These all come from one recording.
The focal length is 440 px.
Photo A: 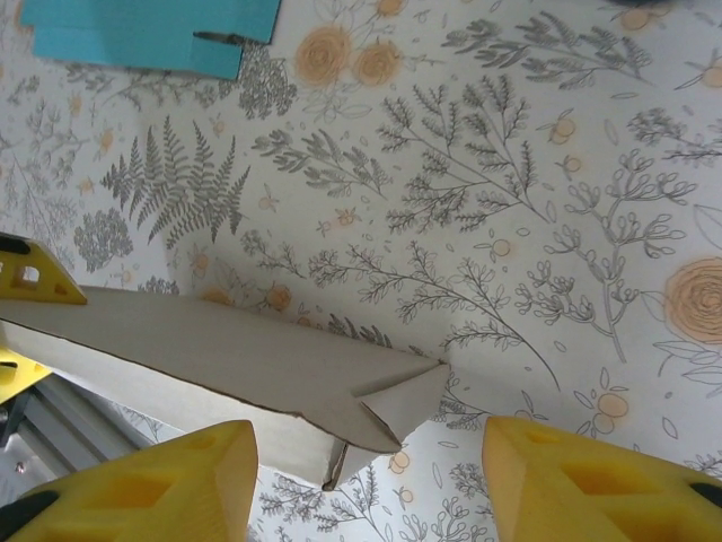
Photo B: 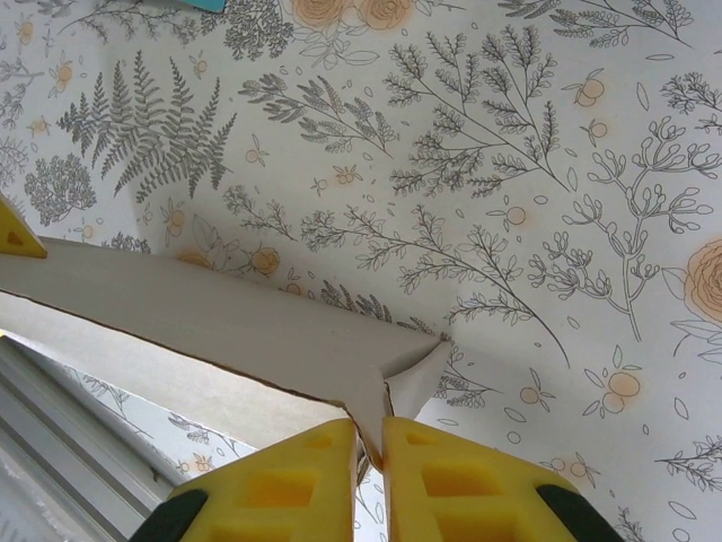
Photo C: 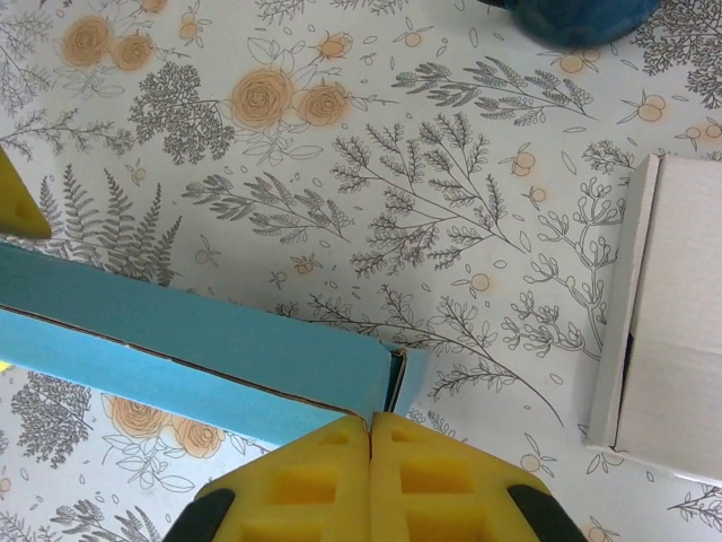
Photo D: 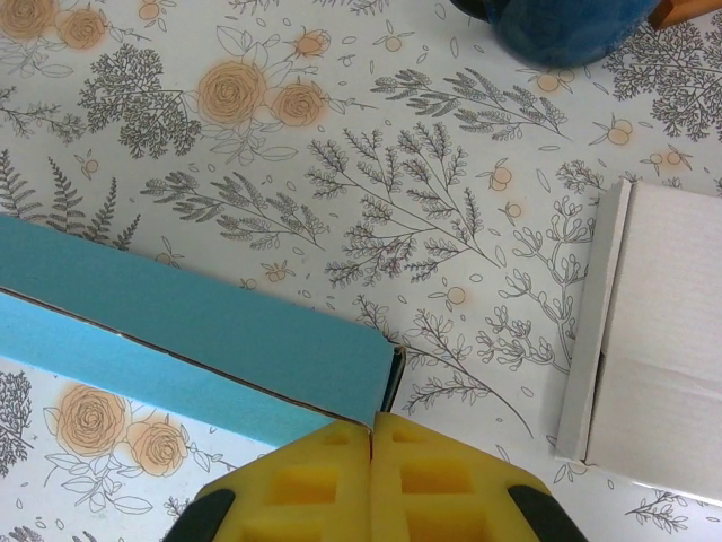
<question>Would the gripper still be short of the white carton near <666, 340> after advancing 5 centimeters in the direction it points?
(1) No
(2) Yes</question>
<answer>2</answer>
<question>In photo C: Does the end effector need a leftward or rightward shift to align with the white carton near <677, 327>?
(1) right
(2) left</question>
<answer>1</answer>
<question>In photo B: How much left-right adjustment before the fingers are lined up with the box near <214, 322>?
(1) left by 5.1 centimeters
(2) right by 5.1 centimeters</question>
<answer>1</answer>
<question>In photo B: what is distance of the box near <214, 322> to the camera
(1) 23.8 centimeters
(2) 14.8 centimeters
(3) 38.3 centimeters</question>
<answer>2</answer>
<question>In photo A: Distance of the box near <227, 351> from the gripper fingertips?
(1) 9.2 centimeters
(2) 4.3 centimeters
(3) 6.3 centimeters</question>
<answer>1</answer>
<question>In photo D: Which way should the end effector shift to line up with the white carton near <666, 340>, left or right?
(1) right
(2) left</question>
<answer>1</answer>
